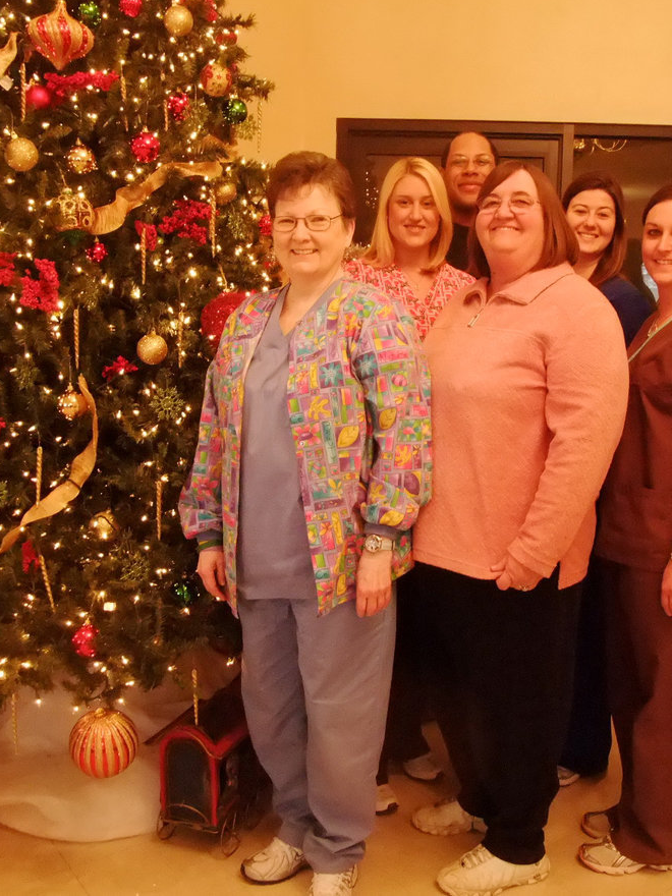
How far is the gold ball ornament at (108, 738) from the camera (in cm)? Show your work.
Endpoints: (103, 708), (103, 778)
True size ≈ 17.3 cm
Size in the image = 778 − 708 = 70 px
Focal length ≈ 770 px
Depth = focal length × true size / size in the image = 770 × 17.3 / 70 = 190.3 cm
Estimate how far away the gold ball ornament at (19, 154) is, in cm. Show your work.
Endpoints: (21, 136), (21, 172)
True size ≈ 8.4 cm
Size in the image = 172 − 136 = 36 px
Depth = focal length × true size / size in the image = 770 × 8.4 / 36 = 179.7 cm
